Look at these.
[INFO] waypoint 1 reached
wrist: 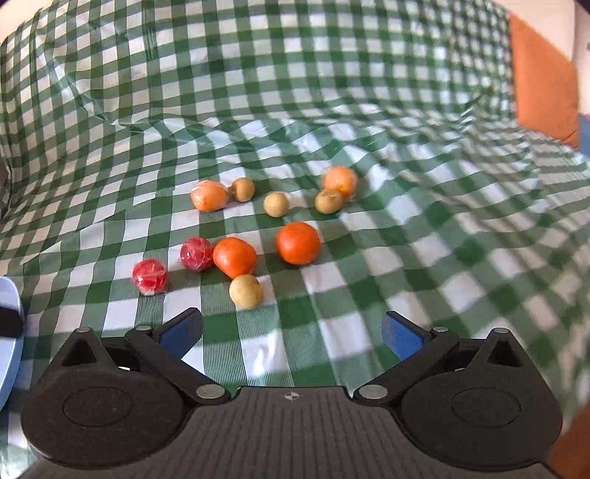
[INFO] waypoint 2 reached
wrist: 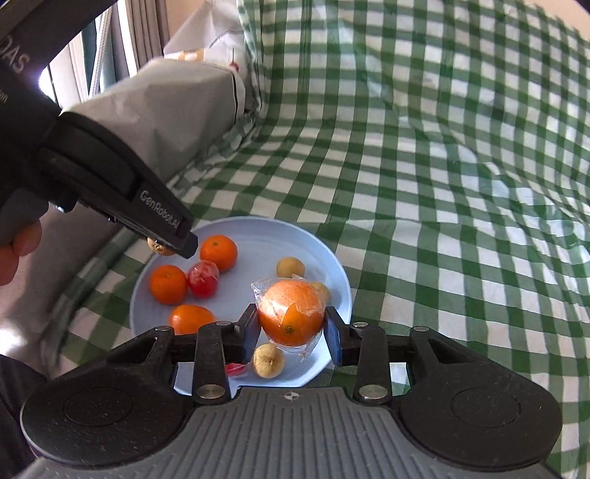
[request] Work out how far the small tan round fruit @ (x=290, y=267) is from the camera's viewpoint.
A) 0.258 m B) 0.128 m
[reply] A)
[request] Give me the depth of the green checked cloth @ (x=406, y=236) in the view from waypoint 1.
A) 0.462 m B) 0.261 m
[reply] B)
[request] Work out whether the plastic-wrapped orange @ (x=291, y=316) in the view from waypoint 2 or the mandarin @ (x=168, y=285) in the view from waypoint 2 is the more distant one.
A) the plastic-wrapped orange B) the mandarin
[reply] B)
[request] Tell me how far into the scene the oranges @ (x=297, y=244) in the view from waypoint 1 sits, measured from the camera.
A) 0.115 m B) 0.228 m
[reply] B)
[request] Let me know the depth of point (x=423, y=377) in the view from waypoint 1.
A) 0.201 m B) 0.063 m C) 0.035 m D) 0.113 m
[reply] B)
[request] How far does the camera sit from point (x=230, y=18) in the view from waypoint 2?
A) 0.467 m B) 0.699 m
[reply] A)
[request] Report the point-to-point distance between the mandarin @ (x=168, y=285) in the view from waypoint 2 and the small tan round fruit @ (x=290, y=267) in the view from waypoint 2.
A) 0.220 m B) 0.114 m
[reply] B)
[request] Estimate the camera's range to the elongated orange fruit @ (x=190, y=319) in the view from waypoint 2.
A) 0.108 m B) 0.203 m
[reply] B)
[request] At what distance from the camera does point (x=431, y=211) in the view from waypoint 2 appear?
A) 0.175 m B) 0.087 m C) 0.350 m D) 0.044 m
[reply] C)
